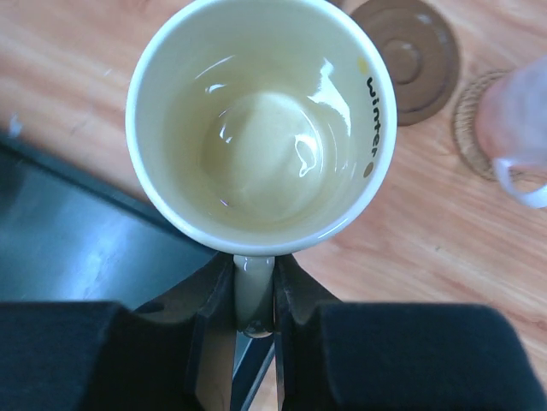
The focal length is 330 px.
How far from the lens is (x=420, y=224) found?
28.7 centimetres

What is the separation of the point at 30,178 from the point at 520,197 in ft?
1.149

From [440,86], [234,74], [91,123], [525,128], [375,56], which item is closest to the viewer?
[375,56]

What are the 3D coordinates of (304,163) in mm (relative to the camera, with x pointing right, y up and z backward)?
(14, 17, -144)

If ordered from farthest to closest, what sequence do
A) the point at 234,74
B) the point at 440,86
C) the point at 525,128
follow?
the point at 440,86 → the point at 525,128 → the point at 234,74

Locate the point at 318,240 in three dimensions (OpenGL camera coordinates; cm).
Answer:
(1.3, -1.0, -9.2)

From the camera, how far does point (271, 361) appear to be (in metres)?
0.244

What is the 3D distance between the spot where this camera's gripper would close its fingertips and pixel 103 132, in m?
0.179

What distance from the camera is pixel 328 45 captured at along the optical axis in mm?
108

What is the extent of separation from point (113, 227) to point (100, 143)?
6.5 cm

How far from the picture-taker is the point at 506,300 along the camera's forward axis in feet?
0.970

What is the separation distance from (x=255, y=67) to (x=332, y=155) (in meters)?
0.046

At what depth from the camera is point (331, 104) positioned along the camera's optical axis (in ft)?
0.416

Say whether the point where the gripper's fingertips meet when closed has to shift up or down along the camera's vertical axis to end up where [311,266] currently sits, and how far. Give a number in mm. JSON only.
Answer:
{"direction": "down", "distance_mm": 32}

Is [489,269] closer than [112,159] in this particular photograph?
No

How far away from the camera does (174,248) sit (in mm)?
260

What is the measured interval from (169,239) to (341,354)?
0.245 m

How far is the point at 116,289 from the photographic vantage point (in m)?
0.254

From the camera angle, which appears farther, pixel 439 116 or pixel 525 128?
pixel 439 116

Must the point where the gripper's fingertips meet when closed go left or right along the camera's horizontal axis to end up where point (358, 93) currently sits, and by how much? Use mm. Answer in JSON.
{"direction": "right", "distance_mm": 35}

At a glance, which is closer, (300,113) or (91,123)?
(300,113)

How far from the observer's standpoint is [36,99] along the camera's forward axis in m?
0.250

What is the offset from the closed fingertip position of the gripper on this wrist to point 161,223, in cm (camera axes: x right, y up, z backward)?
(-7.7, 0.4, -10.3)

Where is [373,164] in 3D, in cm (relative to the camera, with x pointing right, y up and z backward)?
(3.0, 1.1, -9.8)

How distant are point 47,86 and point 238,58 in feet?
0.678

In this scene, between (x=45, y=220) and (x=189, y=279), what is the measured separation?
211mm

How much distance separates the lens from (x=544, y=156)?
0.232m
